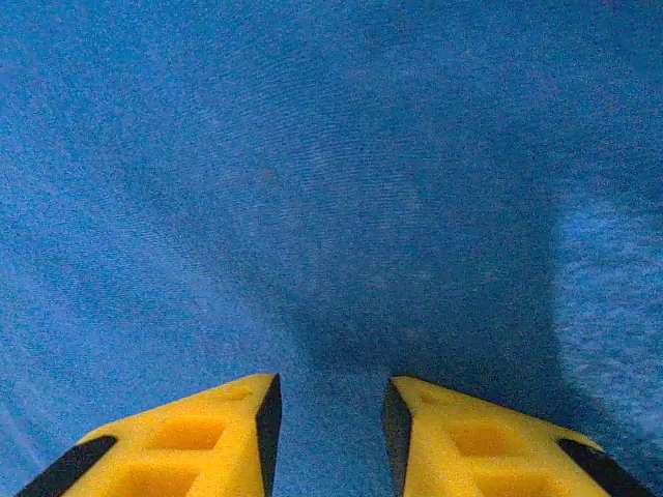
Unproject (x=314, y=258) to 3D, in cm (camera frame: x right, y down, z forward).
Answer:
(-0.3, 0.2, 8.8)

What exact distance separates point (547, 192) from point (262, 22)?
0.198 feet

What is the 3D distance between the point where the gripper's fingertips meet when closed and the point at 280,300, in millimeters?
25

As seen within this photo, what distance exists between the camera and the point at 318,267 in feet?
0.29

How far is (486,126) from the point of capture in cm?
6.4

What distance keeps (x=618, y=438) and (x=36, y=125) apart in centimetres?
16.2

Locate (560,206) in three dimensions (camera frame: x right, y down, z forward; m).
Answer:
(0.036, -0.007, 0.063)

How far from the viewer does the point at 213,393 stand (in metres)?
0.08

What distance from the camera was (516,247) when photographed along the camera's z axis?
6.8cm

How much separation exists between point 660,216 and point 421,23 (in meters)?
0.05

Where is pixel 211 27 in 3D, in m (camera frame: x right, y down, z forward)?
(-0.024, -0.046, 0.083)

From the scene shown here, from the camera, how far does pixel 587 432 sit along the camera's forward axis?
0.07 m

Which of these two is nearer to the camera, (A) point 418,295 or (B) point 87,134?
(A) point 418,295

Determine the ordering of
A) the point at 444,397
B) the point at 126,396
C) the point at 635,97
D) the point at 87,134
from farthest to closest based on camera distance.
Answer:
the point at 126,396 → the point at 87,134 → the point at 444,397 → the point at 635,97

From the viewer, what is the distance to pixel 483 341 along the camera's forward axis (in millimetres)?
76

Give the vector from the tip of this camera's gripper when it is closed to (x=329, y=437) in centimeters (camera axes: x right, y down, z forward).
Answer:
(-0.1, 1.3, 0.6)

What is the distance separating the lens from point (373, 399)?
0.09 m

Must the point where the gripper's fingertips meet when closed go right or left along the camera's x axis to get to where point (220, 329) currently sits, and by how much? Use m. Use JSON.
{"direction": "left", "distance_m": 0.030}

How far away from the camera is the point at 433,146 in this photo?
69mm

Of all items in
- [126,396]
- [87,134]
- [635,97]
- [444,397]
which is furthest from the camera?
[126,396]

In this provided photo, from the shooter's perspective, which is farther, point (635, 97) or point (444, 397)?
point (444, 397)

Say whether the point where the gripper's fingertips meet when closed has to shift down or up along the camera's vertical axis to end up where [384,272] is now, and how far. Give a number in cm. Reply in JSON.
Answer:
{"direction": "up", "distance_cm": 2.9}

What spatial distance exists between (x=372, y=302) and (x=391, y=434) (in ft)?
0.10

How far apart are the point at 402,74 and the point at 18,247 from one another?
0.15m

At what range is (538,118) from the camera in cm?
6.1

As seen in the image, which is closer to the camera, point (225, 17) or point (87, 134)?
point (225, 17)

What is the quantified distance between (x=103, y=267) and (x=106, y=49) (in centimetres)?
6.2
